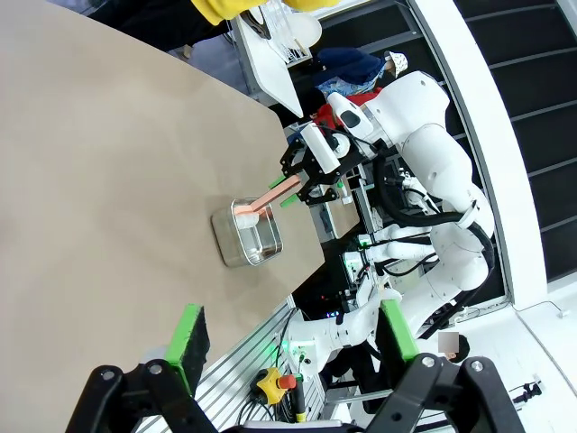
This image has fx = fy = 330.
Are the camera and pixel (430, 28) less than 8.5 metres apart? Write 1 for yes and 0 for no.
1
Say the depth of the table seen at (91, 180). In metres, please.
0.361 metres.
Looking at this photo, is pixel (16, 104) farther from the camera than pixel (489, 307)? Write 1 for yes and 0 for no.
0
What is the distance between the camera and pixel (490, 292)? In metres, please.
3.953 metres.
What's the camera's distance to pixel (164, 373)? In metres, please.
0.091 metres.
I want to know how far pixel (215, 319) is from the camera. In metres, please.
0.518 metres.
